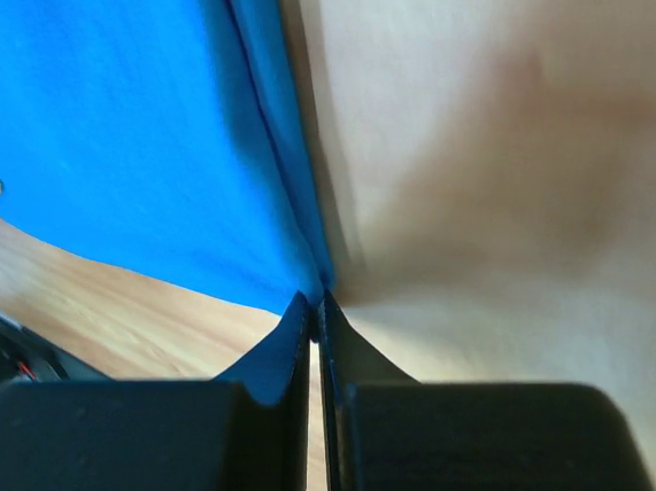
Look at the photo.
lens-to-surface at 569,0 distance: 7.2 cm
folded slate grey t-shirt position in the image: not found
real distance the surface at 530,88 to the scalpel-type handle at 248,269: can't see any scalpel-type handle
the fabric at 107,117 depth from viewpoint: 13.6 cm
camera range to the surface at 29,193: 19.8 cm
